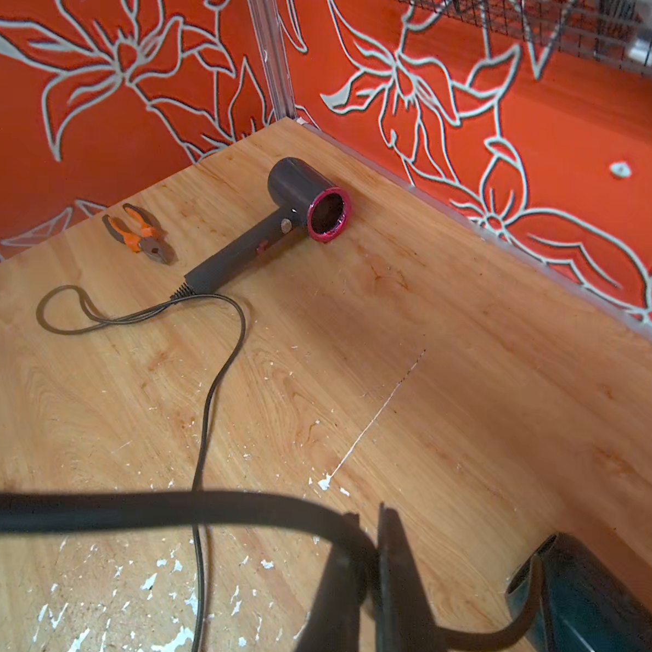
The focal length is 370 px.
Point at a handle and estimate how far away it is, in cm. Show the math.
Pixel: (218, 268)
Edges: (191, 288), (294, 215)
Size in pixels = √((294 - 191)² + (288 - 215)²) = 126 px
Actual size ≈ 16.1 cm
Distance from the camera = focal length · actual size / size in pixels = 370 · 16.1 / 126 = 47.3 cm
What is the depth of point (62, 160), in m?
0.574
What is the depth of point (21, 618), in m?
0.304
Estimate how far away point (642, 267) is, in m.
0.422
